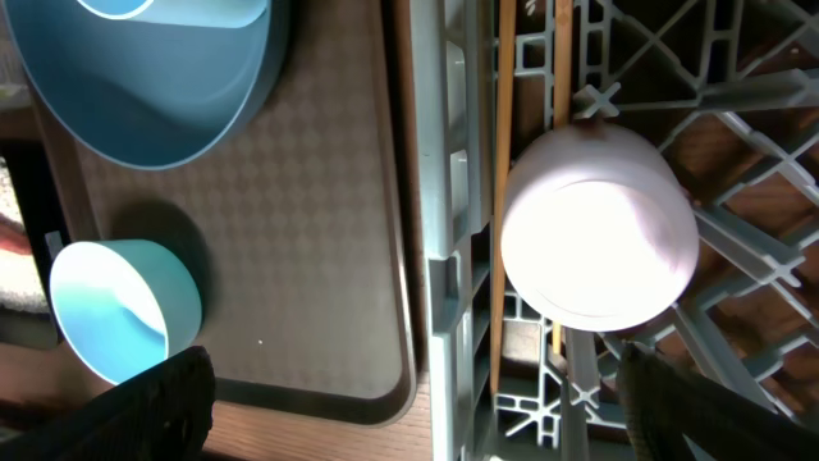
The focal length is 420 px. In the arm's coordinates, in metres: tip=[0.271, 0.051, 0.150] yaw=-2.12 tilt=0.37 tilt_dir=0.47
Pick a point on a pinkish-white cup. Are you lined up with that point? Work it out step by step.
Pinkish-white cup: at (599, 237)
Going straight down, the gripper lands at: (471, 265)
Error right in the image ≈ 0.044 m
Error up in the image ≈ 0.024 m
Image right, in the arm's axes = (cos(yaw), sin(yaw)) = (cos(-2.12), sin(-2.12)) = (-0.522, -0.853)
Image up, in the arm's axes = (-sin(yaw), cos(yaw)) = (0.853, -0.522)
Move = error right × image right + error up × image up = 0.044 × (-0.522, -0.853) + 0.024 × (0.853, -0.522) = (-0.002, -0.050) m
Goal = tip + move = (0.271, 0.051) + (-0.002, -0.050) = (0.269, 0.001) m
Distance to move = √((-0.002)² + (-0.050)²) = 0.050 m
Lined up (within 0.02 m)? 0.050 ≥ 0.02, so no
